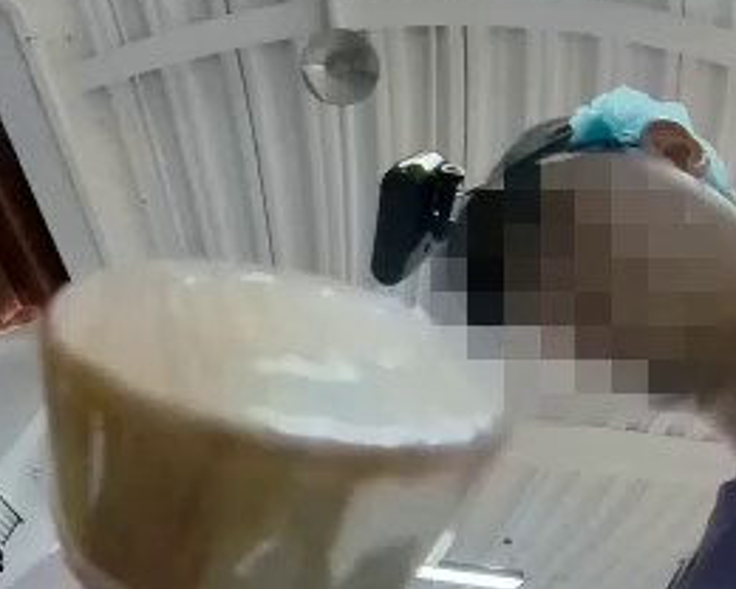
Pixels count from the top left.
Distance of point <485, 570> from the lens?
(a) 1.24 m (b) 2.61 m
b

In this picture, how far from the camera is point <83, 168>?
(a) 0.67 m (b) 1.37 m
b

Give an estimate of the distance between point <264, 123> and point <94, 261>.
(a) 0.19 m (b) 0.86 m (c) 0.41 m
b

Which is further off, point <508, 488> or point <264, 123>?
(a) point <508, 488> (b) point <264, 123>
a

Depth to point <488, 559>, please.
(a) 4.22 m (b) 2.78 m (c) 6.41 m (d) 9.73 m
b

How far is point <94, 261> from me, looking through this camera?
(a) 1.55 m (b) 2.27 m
a

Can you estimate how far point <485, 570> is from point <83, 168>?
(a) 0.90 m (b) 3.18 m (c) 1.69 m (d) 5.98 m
b

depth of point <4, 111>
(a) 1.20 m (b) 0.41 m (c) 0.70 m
a

